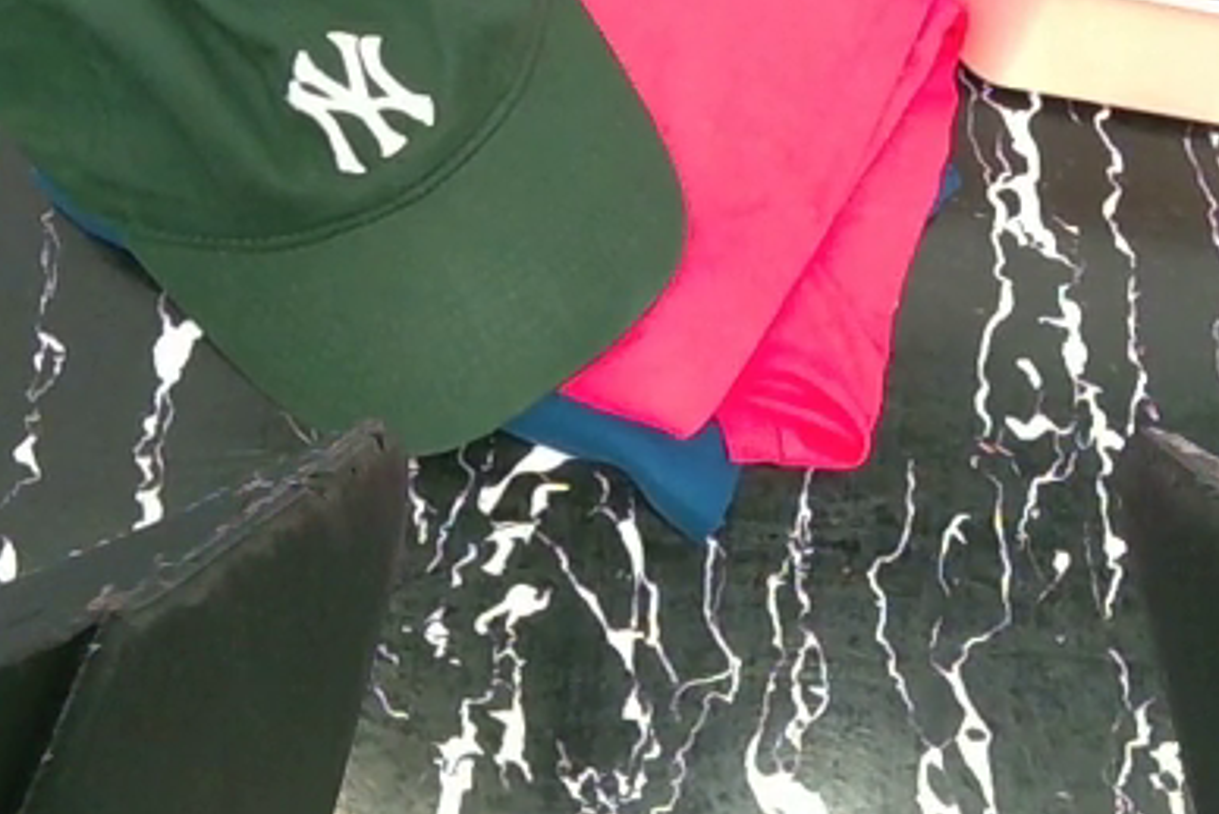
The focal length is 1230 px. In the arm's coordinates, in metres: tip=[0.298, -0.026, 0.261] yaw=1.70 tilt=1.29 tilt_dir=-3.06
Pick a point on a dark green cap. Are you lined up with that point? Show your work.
Dark green cap: pixel (274, 23)
Going straight down, the gripper lands at: (622, 688)
Offset right in the image ≈ -0.112 m
Offset up in the image ≈ 0.158 m
Image right, in the arm's axes = (cos(yaw), sin(yaw)) = (cos(1.70), sin(1.70)) = (-0.129, 0.992)
Image up, in the arm's axes = (-sin(yaw), cos(yaw)) = (-0.992, -0.129)
Move = offset right × image right + offset up × image up = -0.112 × (-0.129, 0.992) + 0.158 × (-0.992, -0.129) = (-0.142, -0.131) m
Goal = tip + move = (0.298, -0.026) + (-0.142, -0.131) = (0.156, -0.157) m
Distance to move = √((-0.142)² + (-0.131)²) = 0.193 m
Lined up (within 0.02 m)? 0.193 ≥ 0.02, so no
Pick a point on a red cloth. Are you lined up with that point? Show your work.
Red cloth: pixel (787, 55)
Going straight down, the gripper lands at: (622, 688)
Offset right in the image ≈ 0.040 m
Offset up in the image ≈ 0.209 m
Image right, in the arm's axes = (cos(yaw), sin(yaw)) = (cos(1.70), sin(1.70)) = (-0.129, 0.992)
Image up, in the arm's axes = (-sin(yaw), cos(yaw)) = (-0.992, -0.129)
Move = offset right × image right + offset up × image up = 0.040 × (-0.129, 0.992) + 0.209 × (-0.992, -0.129) = (-0.212, 0.013) m
Goal = tip + move = (0.298, -0.026) + (-0.212, 0.013) = (0.086, -0.013) m
Distance to move = √((-0.212)² + 0.013²) = 0.212 m
Lined up (within 0.02 m)? 0.212 ≥ 0.02, so no
